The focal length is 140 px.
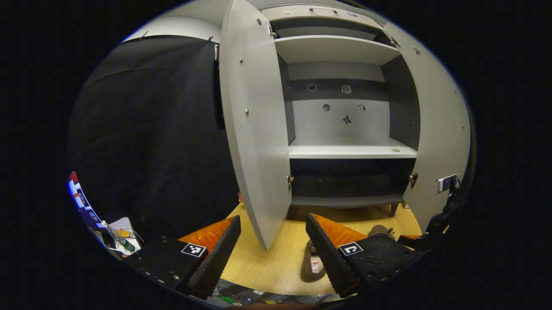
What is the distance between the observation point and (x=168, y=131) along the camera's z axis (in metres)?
0.537

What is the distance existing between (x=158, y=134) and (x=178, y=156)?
178mm

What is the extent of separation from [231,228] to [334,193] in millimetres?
449

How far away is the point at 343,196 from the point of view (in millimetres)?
436

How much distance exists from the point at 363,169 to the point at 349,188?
0.135 metres

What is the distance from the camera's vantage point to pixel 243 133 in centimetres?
17.2

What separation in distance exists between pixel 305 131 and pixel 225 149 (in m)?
0.590

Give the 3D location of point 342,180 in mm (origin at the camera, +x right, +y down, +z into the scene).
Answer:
(290, 113, 538)

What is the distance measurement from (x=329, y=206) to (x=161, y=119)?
2.783ft

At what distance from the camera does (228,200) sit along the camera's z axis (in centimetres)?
96.3

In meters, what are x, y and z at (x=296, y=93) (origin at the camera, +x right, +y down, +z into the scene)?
(0.097, -0.337, 0.570)

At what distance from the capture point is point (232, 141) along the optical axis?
0.163 meters

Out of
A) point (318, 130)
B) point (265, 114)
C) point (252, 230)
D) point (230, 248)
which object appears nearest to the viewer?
point (230, 248)

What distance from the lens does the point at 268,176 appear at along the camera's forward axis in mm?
254

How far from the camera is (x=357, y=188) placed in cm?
45.7

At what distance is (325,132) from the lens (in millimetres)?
597

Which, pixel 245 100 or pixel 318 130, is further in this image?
pixel 318 130

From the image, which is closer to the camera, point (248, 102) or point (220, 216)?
point (248, 102)

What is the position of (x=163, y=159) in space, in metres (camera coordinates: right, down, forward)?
(-0.561, 0.011, 0.524)

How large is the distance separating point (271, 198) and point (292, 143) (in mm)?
329

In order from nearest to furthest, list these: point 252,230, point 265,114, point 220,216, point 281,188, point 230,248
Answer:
point 230,248 → point 265,114 → point 281,188 → point 252,230 → point 220,216

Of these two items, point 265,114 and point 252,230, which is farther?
point 252,230

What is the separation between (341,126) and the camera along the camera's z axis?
0.562 m
